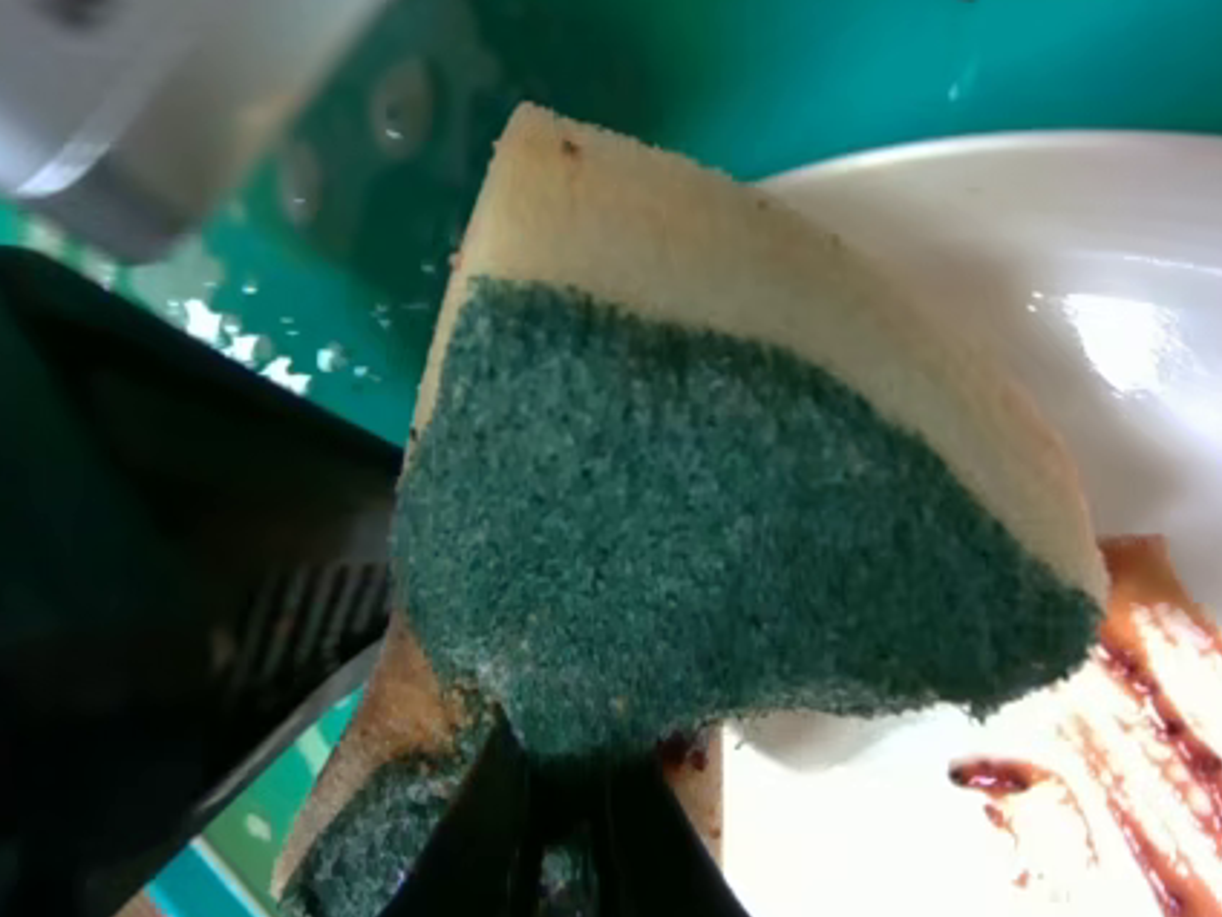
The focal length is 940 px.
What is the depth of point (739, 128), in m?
0.13
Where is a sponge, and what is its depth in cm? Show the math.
Position in the image: (747, 517)
Endpoints: (402, 488), (1052, 676)
Span in pixels = sqrt((1052 - 402)**2 + (676 - 488)**2) = 677 px
Actual span ~ 6.2 cm
Distance = focal length * actual span / span in pixels = 940 * 6.2 / 677 = 8.6 cm
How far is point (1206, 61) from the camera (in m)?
0.10
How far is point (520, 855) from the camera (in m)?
0.07
